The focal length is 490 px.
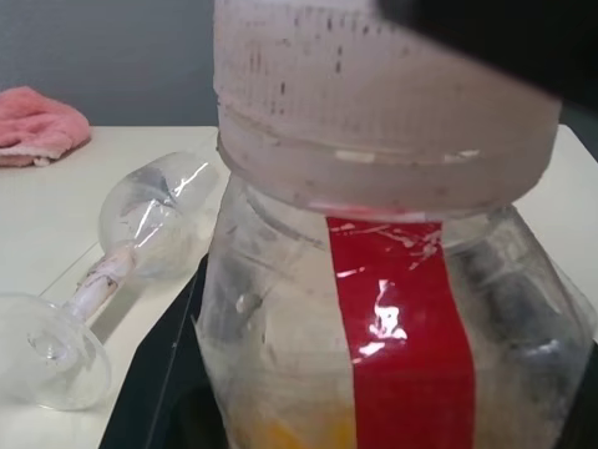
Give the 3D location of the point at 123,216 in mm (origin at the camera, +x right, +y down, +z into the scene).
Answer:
(-107, -5, 302)

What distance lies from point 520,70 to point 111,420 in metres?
0.07

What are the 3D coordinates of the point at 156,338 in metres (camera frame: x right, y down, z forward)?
(-0.020, 0.016, 0.068)

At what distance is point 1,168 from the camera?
0.54 m

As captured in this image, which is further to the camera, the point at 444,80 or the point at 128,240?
the point at 128,240

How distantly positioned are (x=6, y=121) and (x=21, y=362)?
1.392 feet

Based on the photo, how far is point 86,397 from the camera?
240 mm

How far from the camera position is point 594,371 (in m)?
0.07

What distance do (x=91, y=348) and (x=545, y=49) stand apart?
0.23m

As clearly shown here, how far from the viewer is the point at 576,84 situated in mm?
60

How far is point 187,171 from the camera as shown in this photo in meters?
0.33

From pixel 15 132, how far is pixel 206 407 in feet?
1.92

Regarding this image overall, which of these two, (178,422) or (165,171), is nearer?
(178,422)

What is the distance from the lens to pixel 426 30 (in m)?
0.06

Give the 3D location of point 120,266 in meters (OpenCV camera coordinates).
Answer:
(-0.099, 0.023, 0.275)

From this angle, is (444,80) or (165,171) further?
(165,171)

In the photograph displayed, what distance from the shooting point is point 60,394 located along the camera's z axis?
0.24m

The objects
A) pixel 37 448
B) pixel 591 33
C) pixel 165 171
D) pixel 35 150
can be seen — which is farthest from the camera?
pixel 35 150

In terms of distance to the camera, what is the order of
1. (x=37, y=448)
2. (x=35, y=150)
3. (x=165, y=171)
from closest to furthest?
(x=37, y=448) < (x=165, y=171) < (x=35, y=150)

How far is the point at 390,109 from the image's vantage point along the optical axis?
0.233 ft

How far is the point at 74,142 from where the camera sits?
0.58 metres

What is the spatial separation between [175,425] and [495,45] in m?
0.06

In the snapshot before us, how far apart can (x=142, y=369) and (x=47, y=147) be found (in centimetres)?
55.1
